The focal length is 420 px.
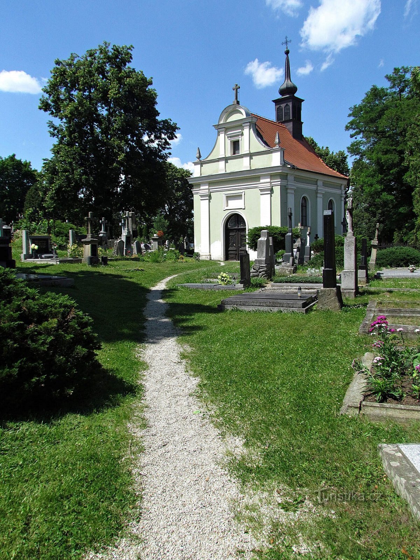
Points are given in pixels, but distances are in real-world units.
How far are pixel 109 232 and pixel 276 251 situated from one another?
16.8 metres

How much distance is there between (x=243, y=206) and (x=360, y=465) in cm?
2425

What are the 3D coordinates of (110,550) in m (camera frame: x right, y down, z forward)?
(-0.61, 1.66, 2.56)

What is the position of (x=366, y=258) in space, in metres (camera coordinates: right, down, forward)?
(5.63, -0.78, 15.02)

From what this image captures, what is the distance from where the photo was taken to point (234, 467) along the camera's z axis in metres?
3.41

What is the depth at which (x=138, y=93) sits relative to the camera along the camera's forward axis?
28531 mm

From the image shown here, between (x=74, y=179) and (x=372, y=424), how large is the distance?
88.8 feet

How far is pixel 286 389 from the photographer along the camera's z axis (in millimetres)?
4891

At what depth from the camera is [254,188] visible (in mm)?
26078

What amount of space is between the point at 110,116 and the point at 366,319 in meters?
26.1

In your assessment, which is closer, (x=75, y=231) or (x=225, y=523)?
(x=225, y=523)

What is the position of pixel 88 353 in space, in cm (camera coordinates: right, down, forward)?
(-137, 83, 472)

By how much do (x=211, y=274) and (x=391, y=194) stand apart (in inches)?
998

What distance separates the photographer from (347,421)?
3.95 m

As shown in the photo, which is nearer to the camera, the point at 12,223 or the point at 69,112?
the point at 69,112

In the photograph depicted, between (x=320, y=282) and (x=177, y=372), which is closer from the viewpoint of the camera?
(x=177, y=372)

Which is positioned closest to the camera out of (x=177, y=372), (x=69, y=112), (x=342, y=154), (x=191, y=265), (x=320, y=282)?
(x=177, y=372)

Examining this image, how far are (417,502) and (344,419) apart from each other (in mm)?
1402

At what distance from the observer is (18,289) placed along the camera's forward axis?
191 inches

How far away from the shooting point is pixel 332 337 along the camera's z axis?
6996 mm

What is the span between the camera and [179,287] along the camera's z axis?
14.2 metres

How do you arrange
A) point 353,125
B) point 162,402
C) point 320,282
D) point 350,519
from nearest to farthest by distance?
point 350,519 → point 162,402 → point 320,282 → point 353,125

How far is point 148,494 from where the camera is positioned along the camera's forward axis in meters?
3.08
